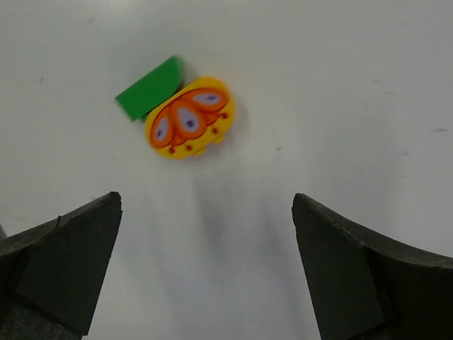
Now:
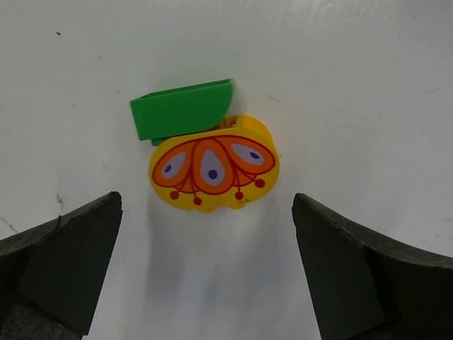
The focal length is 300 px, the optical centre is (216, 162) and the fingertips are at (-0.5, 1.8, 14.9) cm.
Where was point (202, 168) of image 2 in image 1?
[181, 122]
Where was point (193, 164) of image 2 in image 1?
[174, 122]
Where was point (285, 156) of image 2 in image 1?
[237, 90]
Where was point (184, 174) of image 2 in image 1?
[171, 132]
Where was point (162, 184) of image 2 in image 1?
[160, 145]
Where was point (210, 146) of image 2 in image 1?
[180, 104]
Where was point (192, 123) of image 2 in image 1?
[160, 94]
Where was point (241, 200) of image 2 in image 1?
[218, 133]
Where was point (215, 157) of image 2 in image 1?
[186, 110]
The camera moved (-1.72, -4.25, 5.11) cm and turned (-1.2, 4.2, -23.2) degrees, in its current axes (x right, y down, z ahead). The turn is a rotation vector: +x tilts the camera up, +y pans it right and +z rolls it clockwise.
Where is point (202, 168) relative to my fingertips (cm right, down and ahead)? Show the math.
Match in image 1: (181, 122)
Lens distortion: small
Without the rotation = (181, 122) rotated by (1.2, -4.2, 23.2) degrees = (179, 100)
Parallax in y = 100 - 168 = -68 px
Pixels from centre = 100 - 162 = -62 px
Depth = (focal length · move down - pixels from centre · move ahead) / parallax = (300 · (-4.25) - (-62) · 5.11) / (-68) = (-1275 - (-316.82)) / (-68) = -958.18 / (-68) = 14.1 cm
Right of the camera = (x - centre x) · depth / focal length = (202 - 216) · 14.1 / 300 = -0.7 cm
Down from the camera = (y - centre y) · depth / focal length = (168 - 162) · 14.1 / 300 = 0.3 cm
From the fingertips = (right, down, depth) - fingertips = (-0.7, 0.3, 14.1) - (-0.5, 1.8, 14.9) = (-0.2, -1.5, -0.8) cm
Is that point where the fingertips would close? maybe
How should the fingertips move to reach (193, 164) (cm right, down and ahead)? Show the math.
Match in image 1: (174, 122)
Lens distortion: small
Without the rotation = (174, 122) rotated by (1.2, -4.2, 23.2) degrees = (173, 97)
Parallax in y = 97 - 164 = -67 px
Pixels from centre = 97 - 162 = -65 px
Depth = (focal length · move down - pixels from centre · move ahead) / parallax = (300 · (-4.25) - (-65) · 5.11) / (-67) = (-1275 - (-332.15)) / (-67) = -942.85 / (-67) = 14.1 cm
Right of the camera = (x - centre x) · depth / focal length = (193 - 216) · 14.1 / 300 = -1.1 cm
Down from the camera = (y - centre y) · depth / focal length = (164 - 162) · 14.1 / 300 = 0.1 cm
From the fingertips = (right, down, depth) - fingertips = (-1.1, 0.1, 14.1) - (-0.5, 1.8, 14.9) = (-0.6, -1.7, -0.8) cm
Is that point where the fingertips would close? maybe
